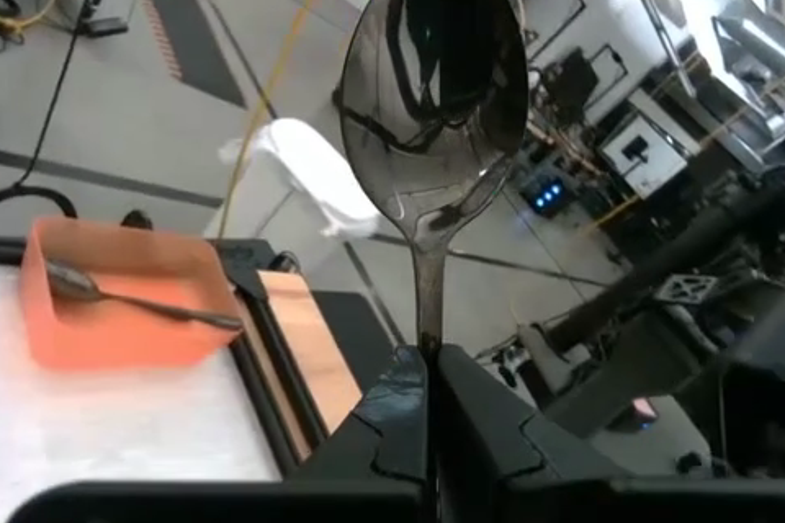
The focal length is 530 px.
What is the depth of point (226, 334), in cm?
53.1
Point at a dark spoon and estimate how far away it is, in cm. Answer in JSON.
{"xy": [72, 285], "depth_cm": 49.1}
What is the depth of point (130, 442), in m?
0.46
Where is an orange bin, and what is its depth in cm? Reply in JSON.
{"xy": [159, 267], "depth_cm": 57.8}
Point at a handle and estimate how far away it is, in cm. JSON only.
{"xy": [224, 322], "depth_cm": 54.0}
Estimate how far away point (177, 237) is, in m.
0.56
